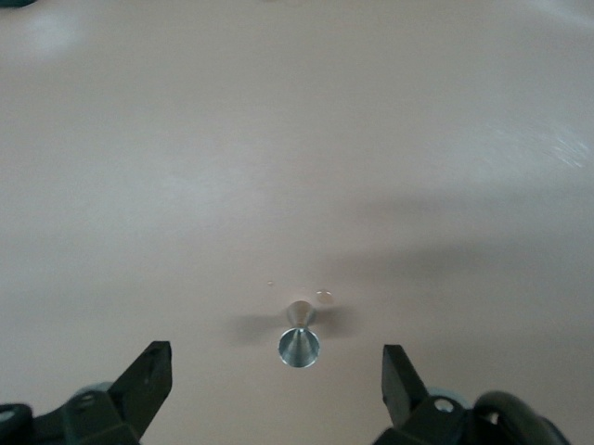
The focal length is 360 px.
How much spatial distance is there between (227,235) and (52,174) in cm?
27.2

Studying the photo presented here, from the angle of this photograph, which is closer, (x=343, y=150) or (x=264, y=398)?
(x=343, y=150)

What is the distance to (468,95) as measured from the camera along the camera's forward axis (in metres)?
0.494

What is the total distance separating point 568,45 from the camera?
485mm

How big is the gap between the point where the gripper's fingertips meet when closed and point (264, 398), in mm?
425

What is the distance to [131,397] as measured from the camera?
0.385 feet

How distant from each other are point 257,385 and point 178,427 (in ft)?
0.465

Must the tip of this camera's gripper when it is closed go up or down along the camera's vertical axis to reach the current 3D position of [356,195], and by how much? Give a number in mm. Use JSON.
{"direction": "up", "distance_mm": 107}

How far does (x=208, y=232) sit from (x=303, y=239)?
0.137 m

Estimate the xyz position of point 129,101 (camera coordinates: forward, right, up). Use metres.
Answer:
(0.509, -0.243, 0.178)

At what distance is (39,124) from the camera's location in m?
0.515

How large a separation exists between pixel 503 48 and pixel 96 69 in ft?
1.866

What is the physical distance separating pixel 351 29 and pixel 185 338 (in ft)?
1.652

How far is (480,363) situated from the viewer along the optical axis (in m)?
0.524

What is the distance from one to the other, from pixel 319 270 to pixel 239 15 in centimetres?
37.4

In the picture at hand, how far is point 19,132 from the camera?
517 millimetres

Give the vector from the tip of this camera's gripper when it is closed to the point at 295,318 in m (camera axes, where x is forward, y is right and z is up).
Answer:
(0.344, 0.004, -0.068)

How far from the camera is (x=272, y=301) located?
52.6 cm

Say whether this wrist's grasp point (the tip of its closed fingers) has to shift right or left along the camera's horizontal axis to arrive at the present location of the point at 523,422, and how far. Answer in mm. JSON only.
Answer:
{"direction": "right", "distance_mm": 70}

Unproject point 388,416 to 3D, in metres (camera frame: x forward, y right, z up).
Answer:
(0.535, 0.133, -0.285)

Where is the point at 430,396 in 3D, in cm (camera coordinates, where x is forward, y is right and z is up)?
(11.5, 4.2, -5.5)

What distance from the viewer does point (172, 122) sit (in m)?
0.509

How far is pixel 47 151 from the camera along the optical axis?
518 mm
